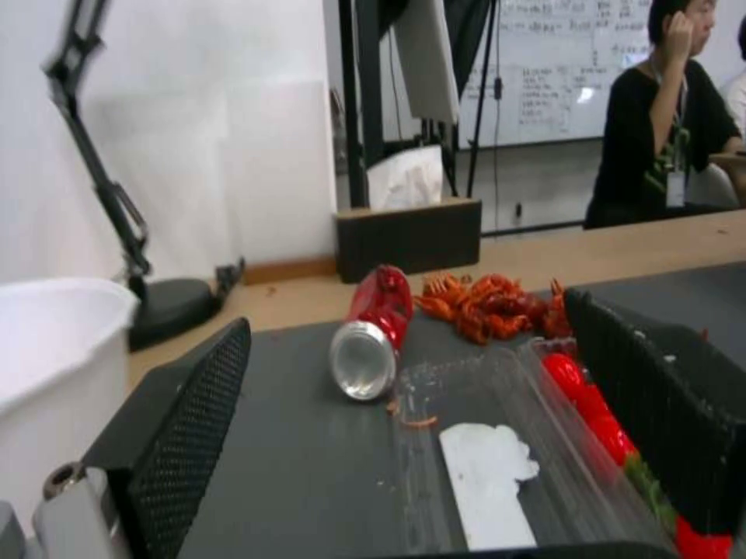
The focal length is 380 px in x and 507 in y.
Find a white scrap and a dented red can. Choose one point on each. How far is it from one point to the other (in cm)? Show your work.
White scrap: at (489, 482), depth ≈ 23.1 cm
Dented red can: at (374, 330), depth ≈ 31.0 cm
Gap in the image plane ≈ 9.3 cm
Depth gap = 31.0 − 23.1 = 7.9 cm
Distance = √(gap in the image plane² + depth gap²) = √(9.3² + 7.9²) = 12.2 cm
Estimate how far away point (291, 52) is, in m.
0.606
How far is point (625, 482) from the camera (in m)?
0.207
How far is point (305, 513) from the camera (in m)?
0.230
